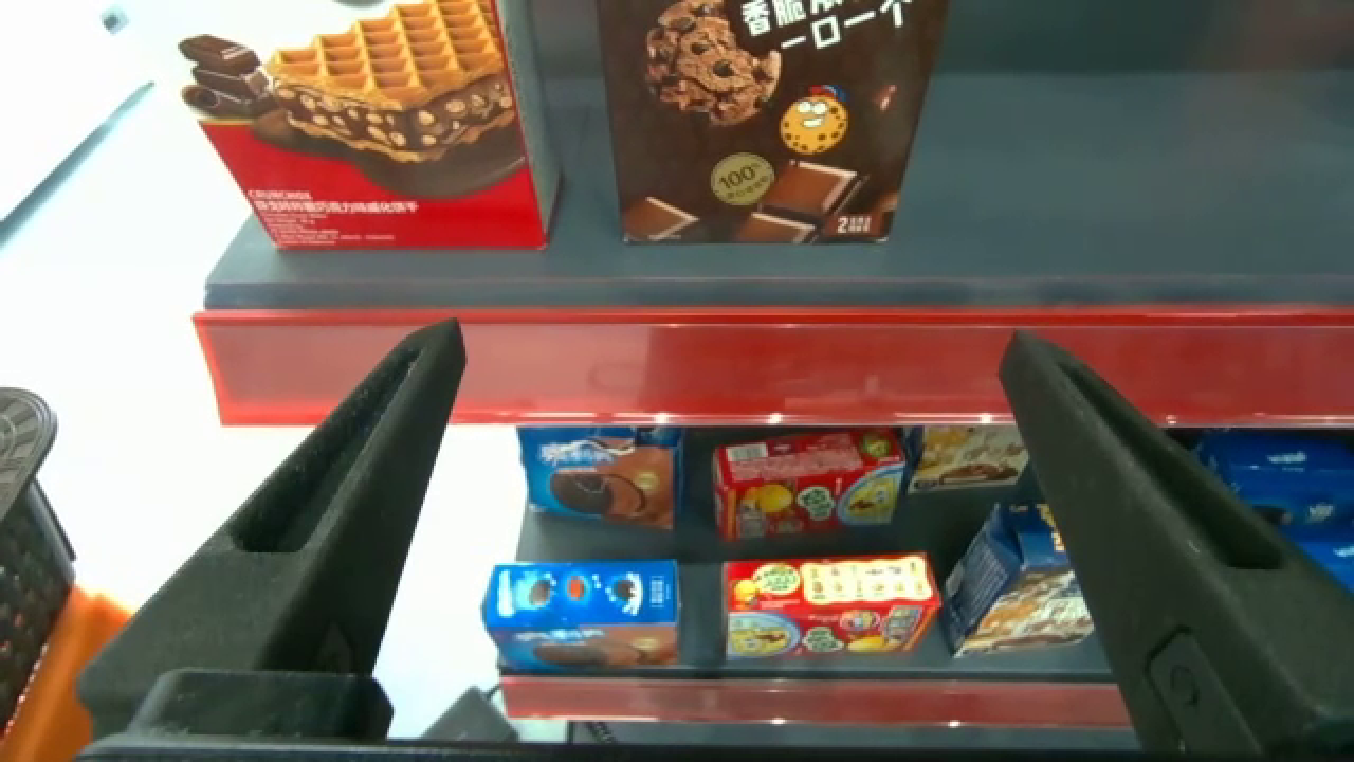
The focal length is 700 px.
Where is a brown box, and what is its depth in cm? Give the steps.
Location: (764, 87)
Opposite edges: (612, 121), (917, 121)
Apparent size = 917 - 612 = 305 px
True size: about 9.0 cm
Distance = focal length * true size / apparent size = 700 * 9.0 / 305 = 20.7 cm
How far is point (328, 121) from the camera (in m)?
0.20
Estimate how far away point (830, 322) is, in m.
0.22
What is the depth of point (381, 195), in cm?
22.2
